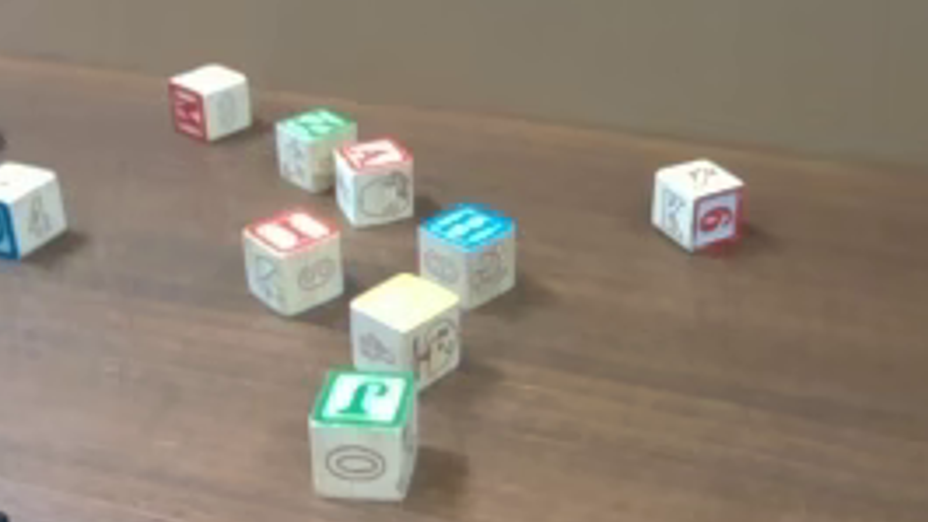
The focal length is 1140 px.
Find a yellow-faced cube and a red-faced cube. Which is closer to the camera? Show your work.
Yellow-faced cube: at (407, 313), depth ~ 41.5 cm
Red-faced cube: at (695, 190), depth ~ 51.7 cm
Comparison: 41.5 < 51.7
Closer: yellow-faced cube
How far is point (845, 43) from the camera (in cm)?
59.6
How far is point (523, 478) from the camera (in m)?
0.378
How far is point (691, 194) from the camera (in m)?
0.515
